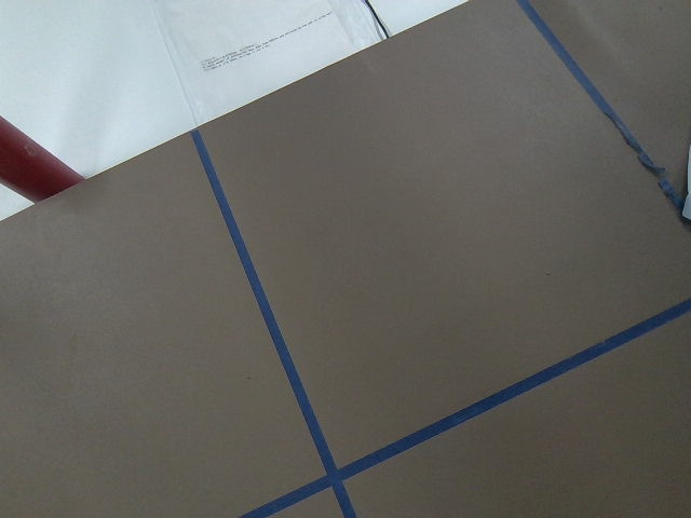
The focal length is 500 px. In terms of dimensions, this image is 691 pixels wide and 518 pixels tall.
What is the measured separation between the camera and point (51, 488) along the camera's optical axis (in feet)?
1.559

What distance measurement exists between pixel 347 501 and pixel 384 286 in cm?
19.7

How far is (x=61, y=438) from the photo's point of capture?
48.8cm

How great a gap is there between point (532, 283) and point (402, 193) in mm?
156

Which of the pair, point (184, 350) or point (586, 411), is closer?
point (586, 411)

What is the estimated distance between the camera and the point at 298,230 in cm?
52.3

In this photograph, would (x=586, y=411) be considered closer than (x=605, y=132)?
Yes

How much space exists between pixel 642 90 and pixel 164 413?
1.914 feet

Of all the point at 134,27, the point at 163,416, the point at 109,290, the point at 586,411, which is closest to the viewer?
the point at 586,411

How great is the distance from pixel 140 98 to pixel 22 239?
10.95 inches

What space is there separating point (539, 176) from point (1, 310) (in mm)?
584

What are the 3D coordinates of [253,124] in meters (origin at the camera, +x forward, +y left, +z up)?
(0.570, 0.105, 0.156)

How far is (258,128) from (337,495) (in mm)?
389

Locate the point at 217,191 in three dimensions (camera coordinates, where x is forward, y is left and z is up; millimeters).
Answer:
(549, 140, 77)

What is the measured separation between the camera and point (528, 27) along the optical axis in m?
0.561

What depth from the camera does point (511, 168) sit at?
0.513 metres

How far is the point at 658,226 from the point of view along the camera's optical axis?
47.6cm

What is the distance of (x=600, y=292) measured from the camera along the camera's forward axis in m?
0.464

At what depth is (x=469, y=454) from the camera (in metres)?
0.438

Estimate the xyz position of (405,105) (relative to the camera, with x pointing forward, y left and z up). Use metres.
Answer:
(0.552, -0.065, 0.172)

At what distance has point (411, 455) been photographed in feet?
1.457

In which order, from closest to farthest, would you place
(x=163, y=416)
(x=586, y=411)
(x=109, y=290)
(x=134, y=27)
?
(x=586, y=411), (x=163, y=416), (x=109, y=290), (x=134, y=27)

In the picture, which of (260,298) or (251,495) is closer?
(251,495)
